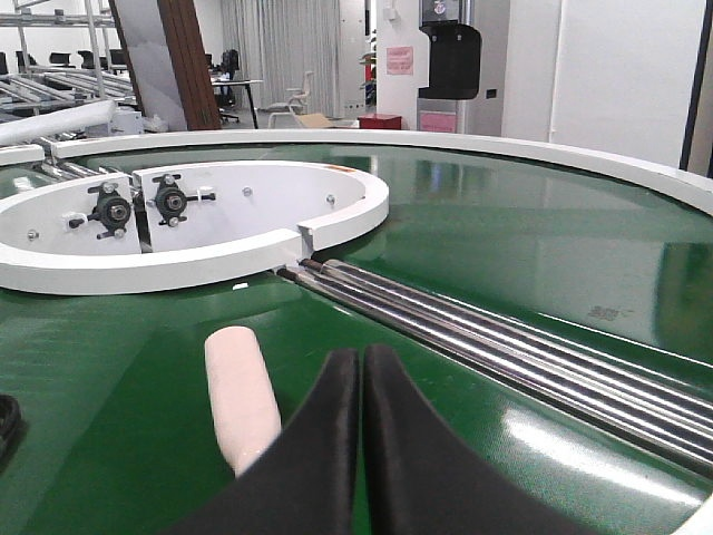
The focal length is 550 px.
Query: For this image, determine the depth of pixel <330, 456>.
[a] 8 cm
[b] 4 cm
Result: [a] 8 cm
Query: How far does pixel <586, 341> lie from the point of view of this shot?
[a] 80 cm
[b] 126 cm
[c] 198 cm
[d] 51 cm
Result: [d] 51 cm
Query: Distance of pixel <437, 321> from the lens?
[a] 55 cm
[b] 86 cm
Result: [a] 55 cm
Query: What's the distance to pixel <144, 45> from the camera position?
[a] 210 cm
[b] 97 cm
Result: [a] 210 cm
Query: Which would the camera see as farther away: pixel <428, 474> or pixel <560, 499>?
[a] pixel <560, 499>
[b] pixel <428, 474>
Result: [a] pixel <560, 499>
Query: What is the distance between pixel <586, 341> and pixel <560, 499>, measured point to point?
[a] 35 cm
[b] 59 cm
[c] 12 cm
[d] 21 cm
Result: [d] 21 cm
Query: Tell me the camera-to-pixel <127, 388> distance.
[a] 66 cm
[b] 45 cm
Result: [b] 45 cm
